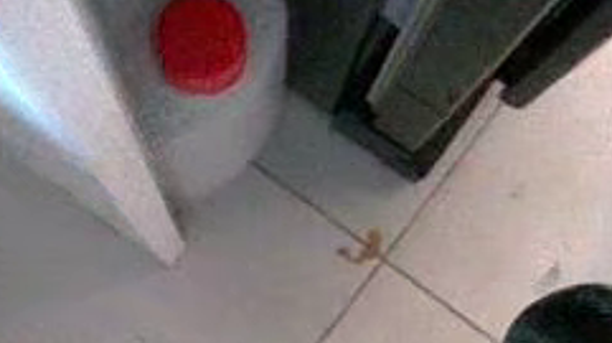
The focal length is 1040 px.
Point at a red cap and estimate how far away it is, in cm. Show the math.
Position in the image: (201, 39)
Opposite edges: (156, 43), (247, 43)
Span in the image = 247 - 156 = 91 px
Real span ≈ 4.0 cm
Distance from the camera = focal length * real span / span in the image = 1040 * 4.0 / 91 = 45.7 cm
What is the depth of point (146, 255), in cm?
67.8
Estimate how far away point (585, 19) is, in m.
0.452
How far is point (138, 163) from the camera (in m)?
0.388
